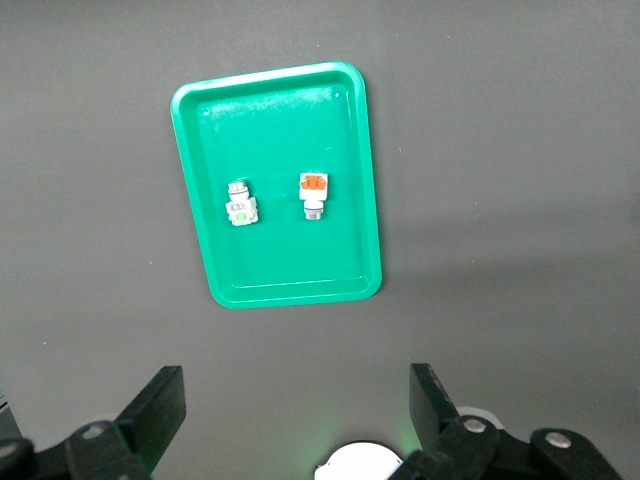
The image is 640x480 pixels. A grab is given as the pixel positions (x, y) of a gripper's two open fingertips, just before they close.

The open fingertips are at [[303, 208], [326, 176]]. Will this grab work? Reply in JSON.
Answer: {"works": false, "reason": "finger_hits_object"}

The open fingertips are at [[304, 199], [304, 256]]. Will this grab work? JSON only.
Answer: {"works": false, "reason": "finger_hits_object"}

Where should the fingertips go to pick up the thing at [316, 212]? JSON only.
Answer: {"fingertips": [[296, 194], [335, 194]]}

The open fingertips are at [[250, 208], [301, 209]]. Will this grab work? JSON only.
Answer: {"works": false, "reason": "finger_hits_object"}

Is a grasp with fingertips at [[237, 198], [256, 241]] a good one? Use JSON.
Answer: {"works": false, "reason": "finger_hits_object"}

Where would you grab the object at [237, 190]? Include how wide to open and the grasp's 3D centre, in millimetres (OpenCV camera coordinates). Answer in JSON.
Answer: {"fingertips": [[218, 202], [269, 201]], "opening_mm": 78, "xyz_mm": [-117, -63, 575]}

